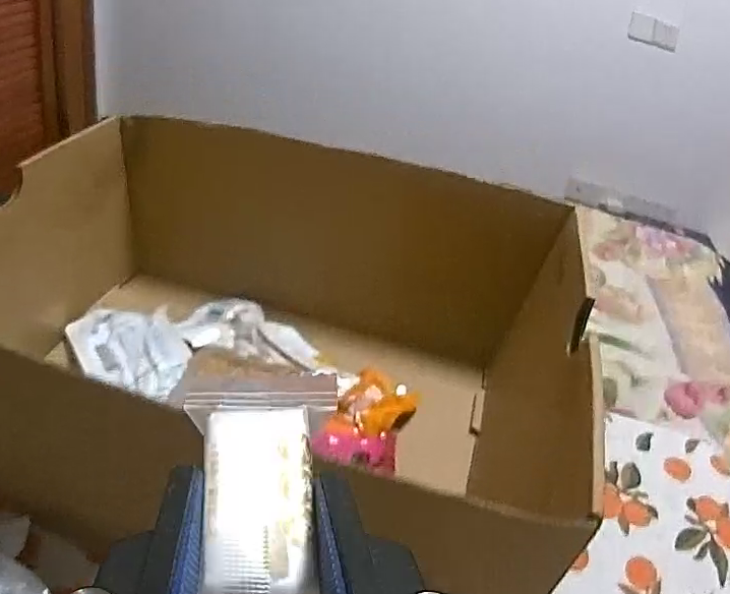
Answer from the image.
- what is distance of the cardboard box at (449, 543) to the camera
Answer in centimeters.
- 17.2 centimeters
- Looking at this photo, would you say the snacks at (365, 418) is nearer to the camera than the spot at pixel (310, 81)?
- yes
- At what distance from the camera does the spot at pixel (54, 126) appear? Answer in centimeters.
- 121.0 centimeters
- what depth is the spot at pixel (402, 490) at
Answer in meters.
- 0.165 meters
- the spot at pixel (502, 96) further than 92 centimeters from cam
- yes
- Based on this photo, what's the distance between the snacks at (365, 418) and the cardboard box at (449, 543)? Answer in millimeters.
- 164 millimeters
